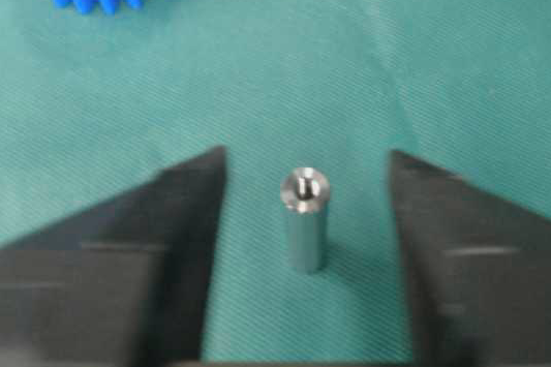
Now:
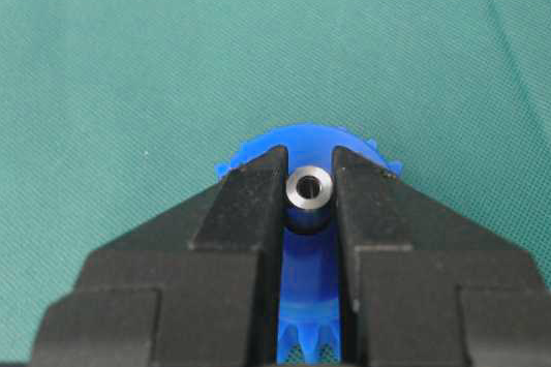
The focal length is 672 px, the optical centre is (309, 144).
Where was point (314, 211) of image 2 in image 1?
moved
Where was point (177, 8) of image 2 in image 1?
out of view
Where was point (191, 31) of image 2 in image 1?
out of view
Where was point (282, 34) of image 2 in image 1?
out of view
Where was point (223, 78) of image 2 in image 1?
out of view
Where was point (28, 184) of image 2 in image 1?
out of view
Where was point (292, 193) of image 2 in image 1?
moved
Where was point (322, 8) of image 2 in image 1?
out of view
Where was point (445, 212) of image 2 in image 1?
on the gripper
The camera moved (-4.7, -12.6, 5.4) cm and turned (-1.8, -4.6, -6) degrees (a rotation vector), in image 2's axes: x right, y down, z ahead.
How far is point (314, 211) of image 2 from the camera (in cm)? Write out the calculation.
In image 1: it moved, so can't triangulate
Depth by eye: about 14.0 cm
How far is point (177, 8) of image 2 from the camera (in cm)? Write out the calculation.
In image 1: out of view, so can't triangulate
Depth by eye: about 25.3 cm
